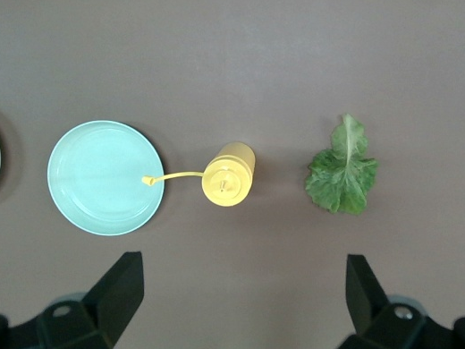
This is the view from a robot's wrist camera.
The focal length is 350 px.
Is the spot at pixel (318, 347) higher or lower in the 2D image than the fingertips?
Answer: Lower.
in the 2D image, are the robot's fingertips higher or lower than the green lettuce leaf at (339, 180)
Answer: Lower.
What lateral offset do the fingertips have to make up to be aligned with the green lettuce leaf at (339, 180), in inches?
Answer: Right by 5 inches.
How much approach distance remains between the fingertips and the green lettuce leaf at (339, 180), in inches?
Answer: Roughly 16 inches.
